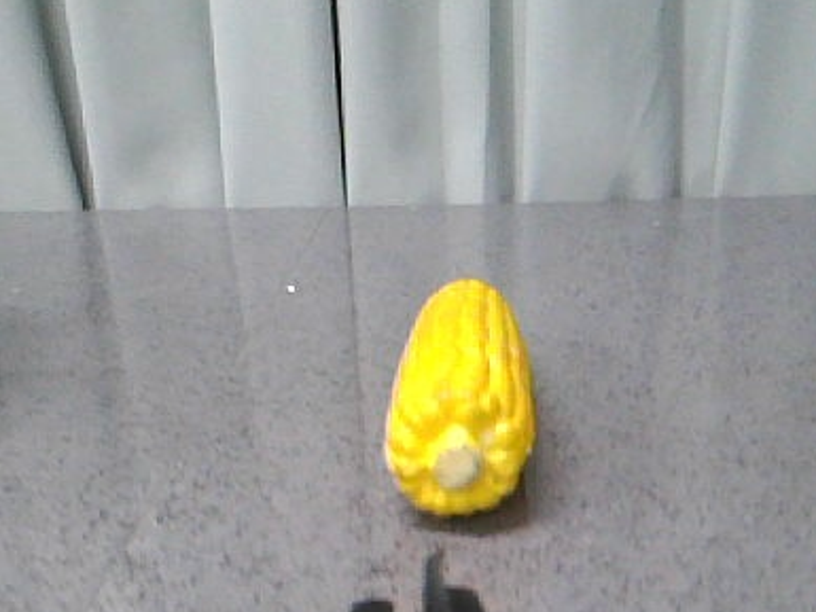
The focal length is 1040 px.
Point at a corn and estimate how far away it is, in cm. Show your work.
Pixel: (463, 416)
Endpoints: (393, 397), (530, 397)
Size in the image = 530 − 393 = 137 px
Real size ≈ 4.5 cm
Depth = focal length × real size / size in the image = 1040 × 4.5 / 137 = 34.2 cm
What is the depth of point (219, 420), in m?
0.43
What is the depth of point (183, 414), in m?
0.44
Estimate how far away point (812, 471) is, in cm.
36.9
